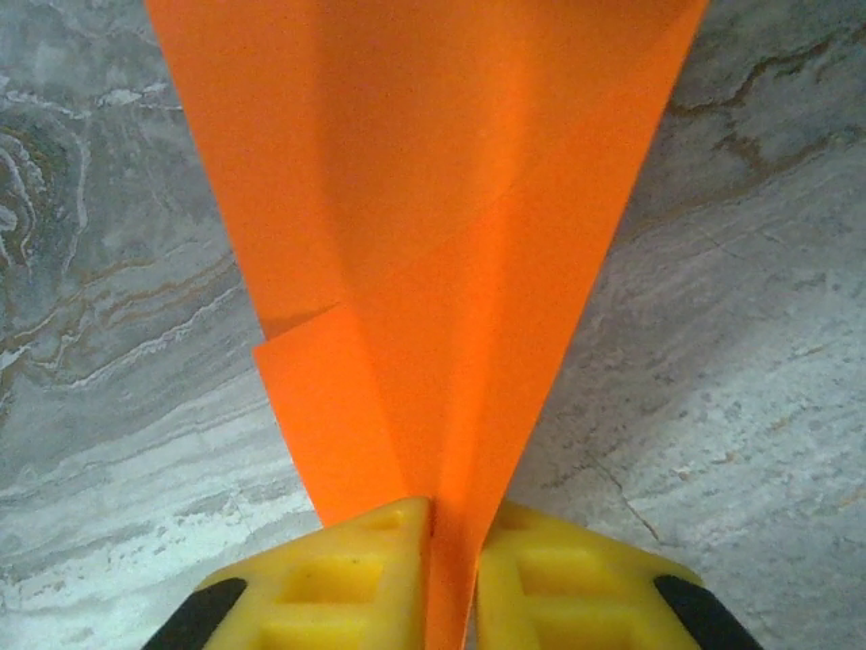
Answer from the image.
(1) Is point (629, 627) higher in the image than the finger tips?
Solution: No.
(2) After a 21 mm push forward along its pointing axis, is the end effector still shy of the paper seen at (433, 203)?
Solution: Yes.
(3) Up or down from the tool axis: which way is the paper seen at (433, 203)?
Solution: Up.
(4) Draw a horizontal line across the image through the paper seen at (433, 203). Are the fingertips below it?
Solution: Yes.
